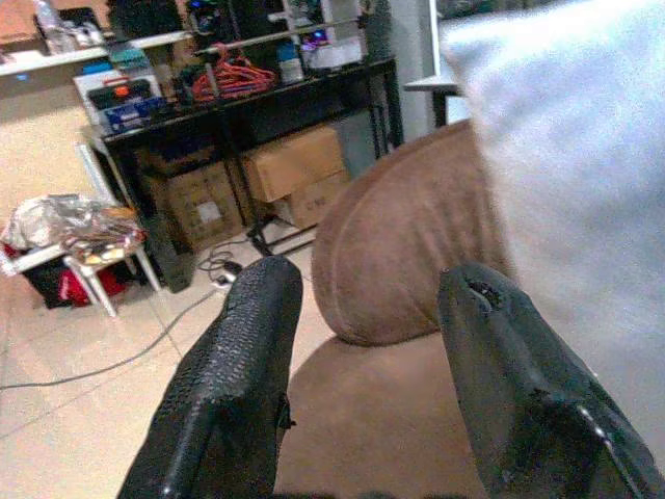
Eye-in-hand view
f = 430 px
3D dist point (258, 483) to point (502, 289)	5 cm
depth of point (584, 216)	21 cm
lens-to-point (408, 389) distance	62 cm
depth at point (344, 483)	51 cm
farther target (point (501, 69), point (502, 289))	Point (501, 69)
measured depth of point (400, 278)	70 cm
